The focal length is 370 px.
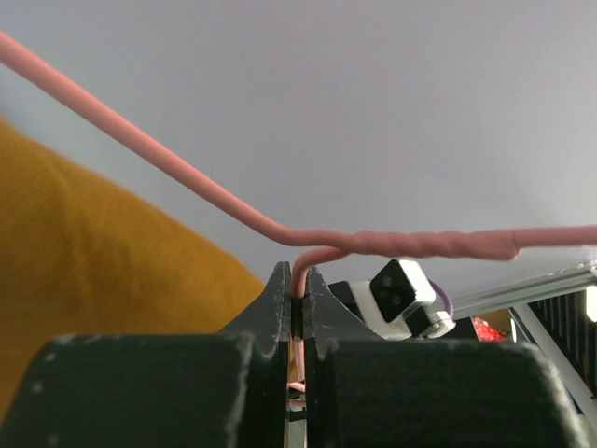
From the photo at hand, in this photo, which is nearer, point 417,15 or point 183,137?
point 417,15

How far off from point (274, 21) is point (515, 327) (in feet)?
15.20

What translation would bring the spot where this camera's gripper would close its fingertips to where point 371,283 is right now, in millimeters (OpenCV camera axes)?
(63, 32, 170)

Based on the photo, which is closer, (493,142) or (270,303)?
(270,303)

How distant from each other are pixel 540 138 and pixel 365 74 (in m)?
0.30

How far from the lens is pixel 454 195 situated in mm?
639

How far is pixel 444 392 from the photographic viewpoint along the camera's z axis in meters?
0.03

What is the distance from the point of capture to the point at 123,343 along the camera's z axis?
0.03m

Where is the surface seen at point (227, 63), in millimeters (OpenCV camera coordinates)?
(-113, -248, 551)

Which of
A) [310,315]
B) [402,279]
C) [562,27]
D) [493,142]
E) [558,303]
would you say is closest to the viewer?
[310,315]

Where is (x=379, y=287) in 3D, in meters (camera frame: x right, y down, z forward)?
(0.066, 0.052, 0.311)

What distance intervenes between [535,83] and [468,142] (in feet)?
0.40

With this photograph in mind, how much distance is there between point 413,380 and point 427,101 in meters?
0.60

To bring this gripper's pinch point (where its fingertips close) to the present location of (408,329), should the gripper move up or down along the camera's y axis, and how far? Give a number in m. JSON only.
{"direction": "down", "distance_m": 0.067}

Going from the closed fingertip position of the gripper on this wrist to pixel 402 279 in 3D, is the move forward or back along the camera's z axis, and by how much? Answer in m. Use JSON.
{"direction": "forward", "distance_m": 0.144}

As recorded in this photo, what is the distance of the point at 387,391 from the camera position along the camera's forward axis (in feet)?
0.10

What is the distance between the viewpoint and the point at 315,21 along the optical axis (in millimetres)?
516

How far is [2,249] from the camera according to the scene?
13.5cm

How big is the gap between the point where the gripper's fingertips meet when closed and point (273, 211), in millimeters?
529

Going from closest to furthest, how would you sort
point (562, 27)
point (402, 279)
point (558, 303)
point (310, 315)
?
1. point (310, 315)
2. point (402, 279)
3. point (562, 27)
4. point (558, 303)

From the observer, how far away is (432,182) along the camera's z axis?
24.76 inches

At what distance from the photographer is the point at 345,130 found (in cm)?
59.1

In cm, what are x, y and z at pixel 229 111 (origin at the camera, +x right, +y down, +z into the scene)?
(-11.7, -18.6, 58.6)

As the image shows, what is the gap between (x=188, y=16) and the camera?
0.52 metres

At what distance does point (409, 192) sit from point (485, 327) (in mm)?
4153

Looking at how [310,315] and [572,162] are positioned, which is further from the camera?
[572,162]

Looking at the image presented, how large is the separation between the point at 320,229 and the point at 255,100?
25.7 centimetres
